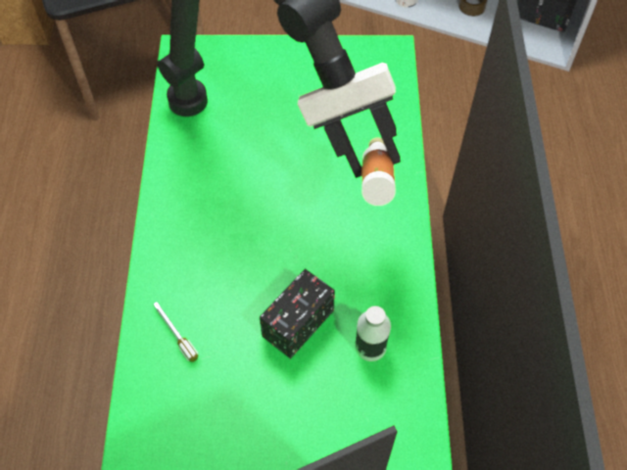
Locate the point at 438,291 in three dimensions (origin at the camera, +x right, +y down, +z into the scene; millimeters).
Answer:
(354, 159, 2243)

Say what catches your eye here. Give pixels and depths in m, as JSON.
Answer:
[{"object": "bottle", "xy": [377, 174], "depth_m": 1.172}]

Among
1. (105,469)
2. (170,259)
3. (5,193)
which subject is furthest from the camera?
(5,193)

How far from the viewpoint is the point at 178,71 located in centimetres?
150.0

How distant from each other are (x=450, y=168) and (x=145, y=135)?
0.970m

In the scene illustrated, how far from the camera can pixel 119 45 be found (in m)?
2.735

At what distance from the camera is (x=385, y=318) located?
4.143 ft

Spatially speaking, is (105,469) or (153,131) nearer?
(105,469)

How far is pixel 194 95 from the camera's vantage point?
158.6cm

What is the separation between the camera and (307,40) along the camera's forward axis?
1.109 meters

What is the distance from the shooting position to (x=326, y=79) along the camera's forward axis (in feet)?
3.767

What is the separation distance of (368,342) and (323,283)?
126mm

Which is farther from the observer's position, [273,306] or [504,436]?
[504,436]

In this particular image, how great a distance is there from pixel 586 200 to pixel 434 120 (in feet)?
1.753

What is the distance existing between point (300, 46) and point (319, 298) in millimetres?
653

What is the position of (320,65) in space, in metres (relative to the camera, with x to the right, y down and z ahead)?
(0.011, -0.244, 1.138)

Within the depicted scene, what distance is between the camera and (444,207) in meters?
2.391

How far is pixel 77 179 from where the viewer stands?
244.1 centimetres
